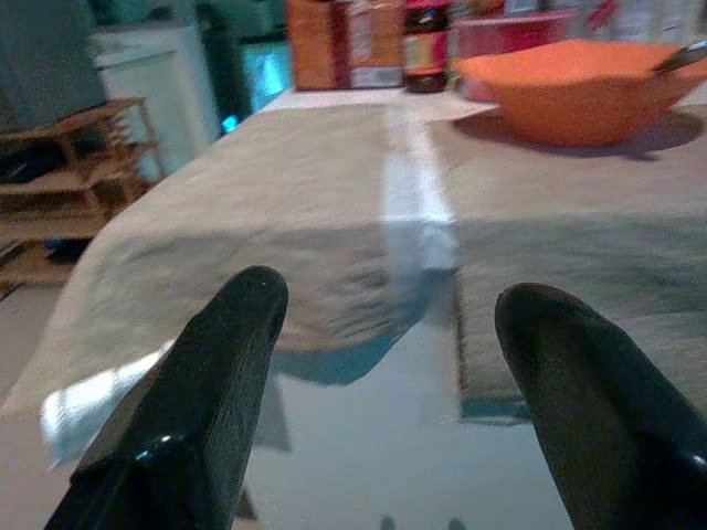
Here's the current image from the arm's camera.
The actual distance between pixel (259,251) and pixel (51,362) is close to 16.0 centimetres.
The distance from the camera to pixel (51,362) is 29.0 centimetres.
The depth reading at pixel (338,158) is 36.7 centimetres.
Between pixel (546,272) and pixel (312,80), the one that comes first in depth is pixel (546,272).
